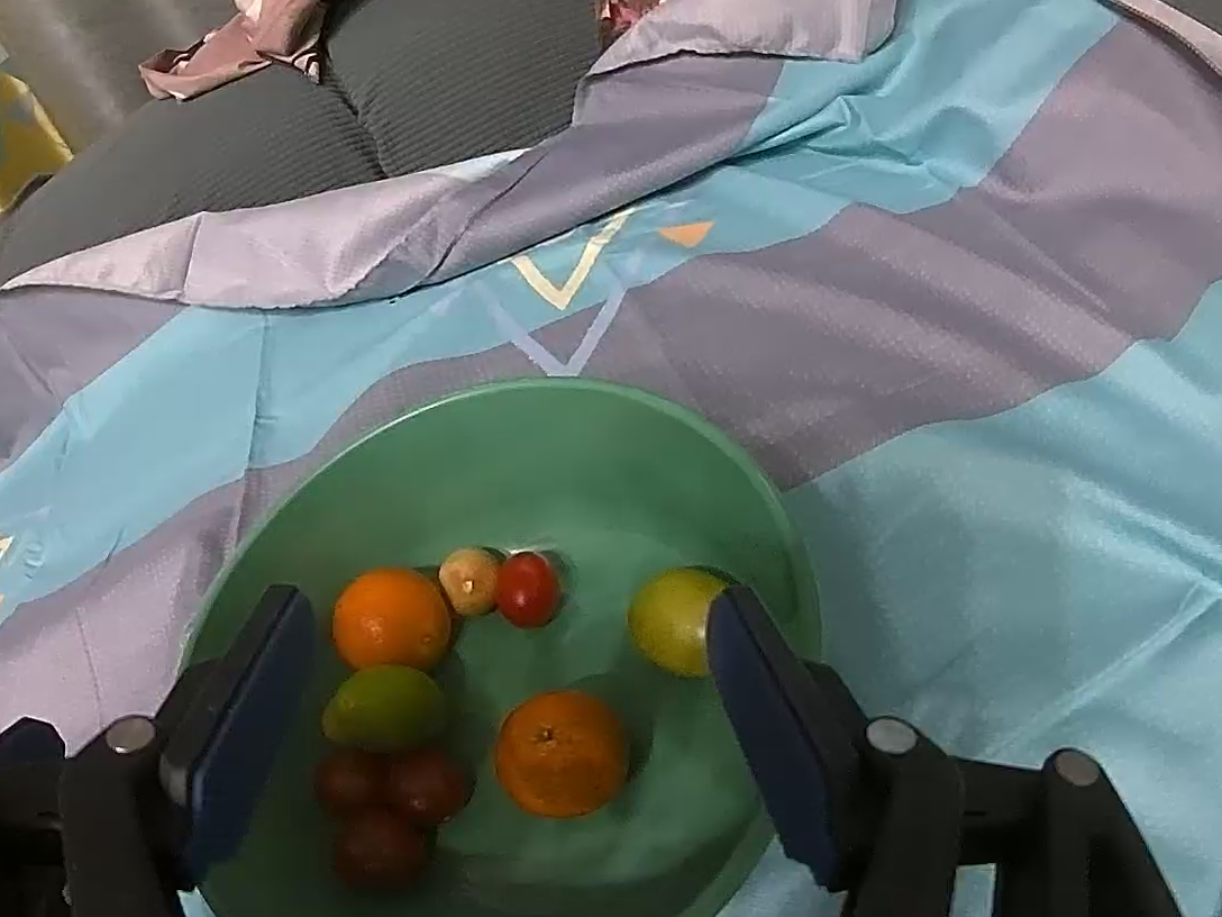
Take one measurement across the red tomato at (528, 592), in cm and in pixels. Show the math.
Actual size: about 2.9 cm
Edge pixels: (526, 628), (532, 552)
Size in the image = sqrt((532 - 526)^2 + (628 - 552)^2) = 76 px
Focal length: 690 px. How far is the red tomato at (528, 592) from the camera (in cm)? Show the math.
Distance = focal length * actual size / size in the image = 690 * 2.9 / 76 = 26.3 cm
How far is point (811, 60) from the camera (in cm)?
41.6
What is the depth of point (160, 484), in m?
0.44
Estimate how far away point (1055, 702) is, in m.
0.16
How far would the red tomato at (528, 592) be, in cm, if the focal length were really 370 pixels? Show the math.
Distance = focal length * actual size / size in the image = 370 * 2.9 / 76 = 14.1 cm
